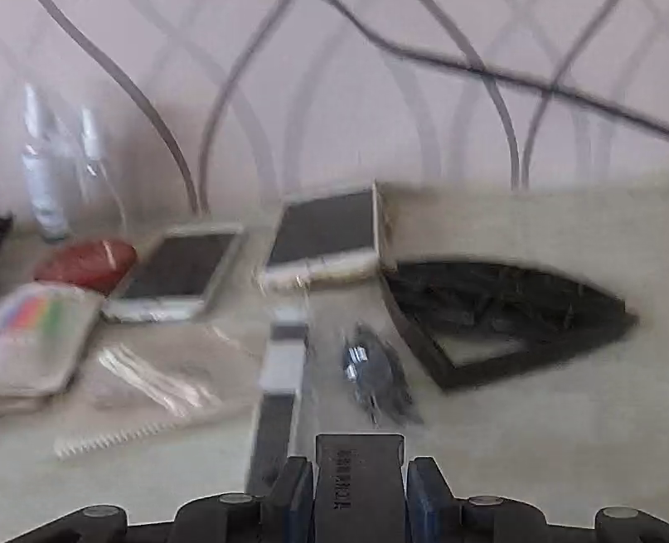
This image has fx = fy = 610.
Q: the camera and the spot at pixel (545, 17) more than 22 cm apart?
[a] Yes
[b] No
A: a
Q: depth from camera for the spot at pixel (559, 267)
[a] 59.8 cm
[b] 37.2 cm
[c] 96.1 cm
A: b
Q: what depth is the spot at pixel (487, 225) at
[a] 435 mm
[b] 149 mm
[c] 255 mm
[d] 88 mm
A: a
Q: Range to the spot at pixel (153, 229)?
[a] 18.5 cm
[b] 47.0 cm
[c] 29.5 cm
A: b
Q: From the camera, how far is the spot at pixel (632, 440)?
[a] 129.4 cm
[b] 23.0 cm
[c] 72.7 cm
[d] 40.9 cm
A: b
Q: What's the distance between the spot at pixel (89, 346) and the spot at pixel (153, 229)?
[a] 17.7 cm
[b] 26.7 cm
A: a
